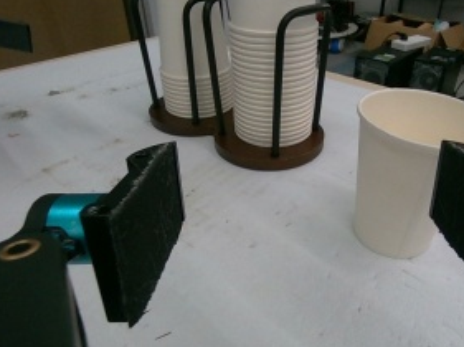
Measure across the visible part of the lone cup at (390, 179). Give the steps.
True span ≈ 10.7 cm
Edges: (359, 238), (438, 92)
Apparent span = √((438 - 359)² + (238 - 92)²) = 166 px
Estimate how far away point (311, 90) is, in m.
0.317
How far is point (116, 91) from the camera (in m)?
0.463
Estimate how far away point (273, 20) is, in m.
0.267
